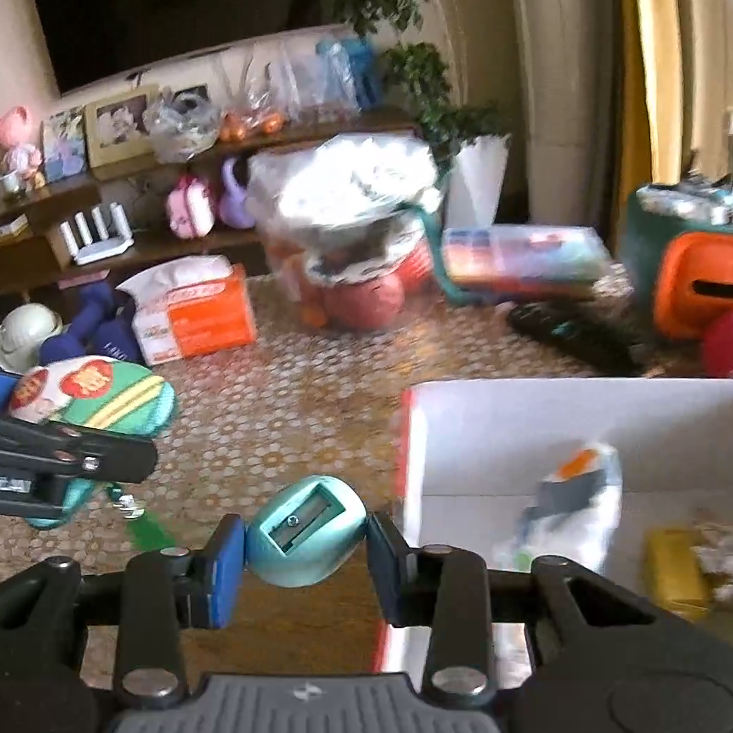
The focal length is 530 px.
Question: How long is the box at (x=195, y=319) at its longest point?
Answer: 13.4 cm

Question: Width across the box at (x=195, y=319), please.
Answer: 8.1 cm

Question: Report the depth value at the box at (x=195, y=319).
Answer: 57.8 cm

